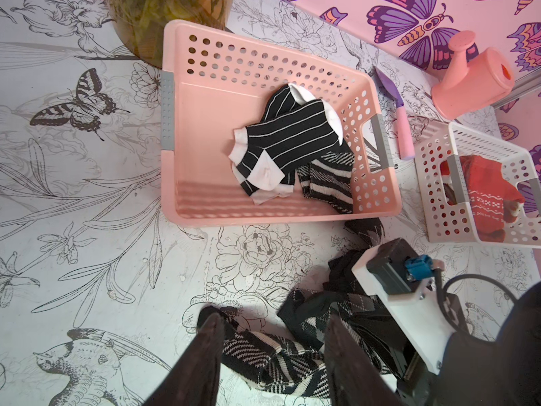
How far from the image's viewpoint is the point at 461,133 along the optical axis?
1.423 ft

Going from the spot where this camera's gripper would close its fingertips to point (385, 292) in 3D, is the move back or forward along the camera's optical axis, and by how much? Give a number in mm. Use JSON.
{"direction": "forward", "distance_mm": 87}

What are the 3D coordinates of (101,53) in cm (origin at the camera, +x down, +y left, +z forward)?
(-17.6, 21.1, 28.6)

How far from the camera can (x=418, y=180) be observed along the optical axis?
1.506 feet

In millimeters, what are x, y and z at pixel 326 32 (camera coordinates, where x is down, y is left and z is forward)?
(-331, -115, 463)

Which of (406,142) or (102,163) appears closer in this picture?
(102,163)

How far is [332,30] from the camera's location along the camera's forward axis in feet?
1.549

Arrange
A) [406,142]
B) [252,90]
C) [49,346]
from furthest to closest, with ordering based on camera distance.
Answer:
[406,142] > [252,90] > [49,346]

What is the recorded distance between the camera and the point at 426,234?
0.435 m

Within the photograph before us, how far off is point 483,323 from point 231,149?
22.22 inches

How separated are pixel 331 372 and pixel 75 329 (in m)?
0.253

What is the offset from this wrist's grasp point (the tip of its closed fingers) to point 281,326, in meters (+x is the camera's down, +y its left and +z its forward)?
(0.098, -0.011, 0.196)

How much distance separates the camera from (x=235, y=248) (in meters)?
0.293

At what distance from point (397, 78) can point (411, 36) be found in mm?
109

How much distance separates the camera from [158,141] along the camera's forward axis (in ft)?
0.940

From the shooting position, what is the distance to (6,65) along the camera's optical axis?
0.246 meters

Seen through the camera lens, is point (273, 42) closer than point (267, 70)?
No

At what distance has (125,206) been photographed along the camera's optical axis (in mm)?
258

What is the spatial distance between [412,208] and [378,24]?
400 mm

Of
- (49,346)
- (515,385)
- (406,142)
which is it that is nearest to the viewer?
(515,385)

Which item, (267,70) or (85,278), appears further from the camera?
(267,70)

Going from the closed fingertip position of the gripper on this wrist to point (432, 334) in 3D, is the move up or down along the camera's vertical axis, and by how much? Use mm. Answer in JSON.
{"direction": "down", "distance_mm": 48}

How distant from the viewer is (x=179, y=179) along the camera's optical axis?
283mm

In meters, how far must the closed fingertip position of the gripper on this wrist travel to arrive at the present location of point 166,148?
0.174

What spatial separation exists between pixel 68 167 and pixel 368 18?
2.011 feet

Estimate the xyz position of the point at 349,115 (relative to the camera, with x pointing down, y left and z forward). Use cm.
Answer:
(-13.9, -13.3, 37.9)

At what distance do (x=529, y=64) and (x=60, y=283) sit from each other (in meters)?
1.058
